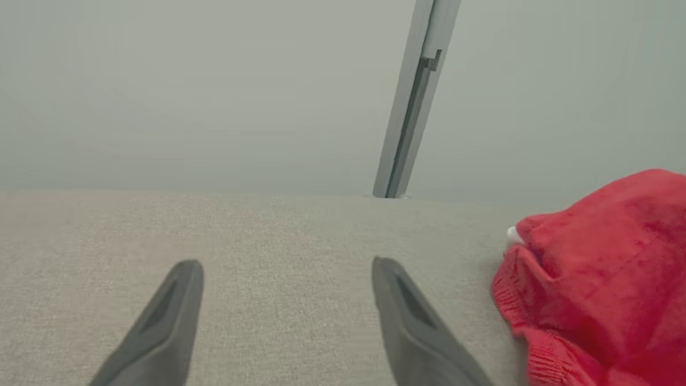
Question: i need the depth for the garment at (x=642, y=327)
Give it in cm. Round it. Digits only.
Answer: 24

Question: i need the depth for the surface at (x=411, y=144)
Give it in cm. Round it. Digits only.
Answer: 80

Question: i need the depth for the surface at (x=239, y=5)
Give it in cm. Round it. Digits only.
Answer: 61

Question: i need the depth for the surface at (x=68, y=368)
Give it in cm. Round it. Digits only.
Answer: 20

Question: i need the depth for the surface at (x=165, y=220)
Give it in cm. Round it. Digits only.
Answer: 36

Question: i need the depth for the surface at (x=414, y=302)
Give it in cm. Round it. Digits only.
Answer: 9

